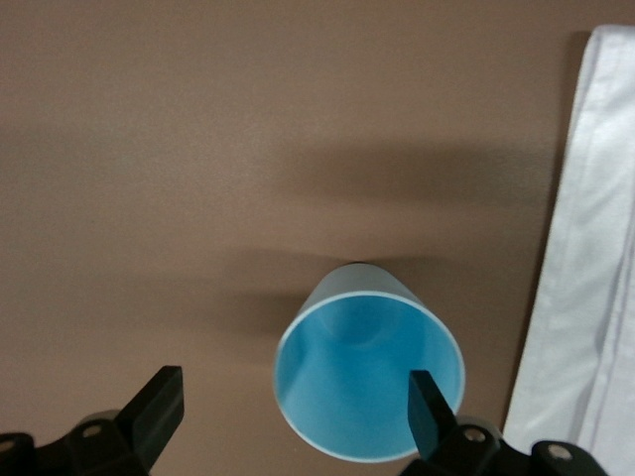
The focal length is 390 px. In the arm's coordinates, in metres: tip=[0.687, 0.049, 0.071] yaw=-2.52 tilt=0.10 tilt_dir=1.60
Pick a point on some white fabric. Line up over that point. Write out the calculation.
White fabric: pixel (573, 391)
Where the gripper would land: (303, 354)
Gap right in the image ≈ 0.164 m
Gap up in the image ≈ -0.045 m
Image right, in the arm's axes = (cos(yaw), sin(yaw)) = (cos(-2.52), sin(-2.52)) = (-0.813, -0.582)
Image up, in the arm's axes = (-sin(yaw), cos(yaw)) = (0.582, -0.813)
Move = gap right × image right + gap up × image up = 0.164 × (-0.813, -0.582) + (-0.045) × (0.582, -0.813) = (-0.160, -0.059) m
Goal = tip + move = (0.687, 0.049) + (-0.160, -0.059) = (0.527, -0.010) m
Length of the move = √((-0.160)² + (-0.059)²) = 0.171 m
Lined up before the move (within 0.02 m)? 0.171 ≥ 0.02, so no
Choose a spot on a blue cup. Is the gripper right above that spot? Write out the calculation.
Blue cup: pixel (351, 347)
Where the gripper would land: (303, 354)
Gap right in the image ≈ 0.026 m
Gap up in the image ≈ -0.016 m
Image right, in the arm's axes = (cos(yaw), sin(yaw)) = (cos(-2.52), sin(-2.52)) = (-0.813, -0.582)
Image up, in the arm's axes = (-sin(yaw), cos(yaw)) = (0.582, -0.813)
Move = gap right × image right + gap up × image up = 0.026 × (-0.813, -0.582) + (-0.016) × (0.582, -0.813) = (-0.030, -0.002) m
Goal = tip + move = (0.687, 0.049) + (-0.030, -0.002) = (0.657, 0.047) m
Length of the move = √((-0.030)² + (-0.002)²) = 0.030 m
Lined up (within 0.02 m)? 0.030 ≥ 0.02, so no
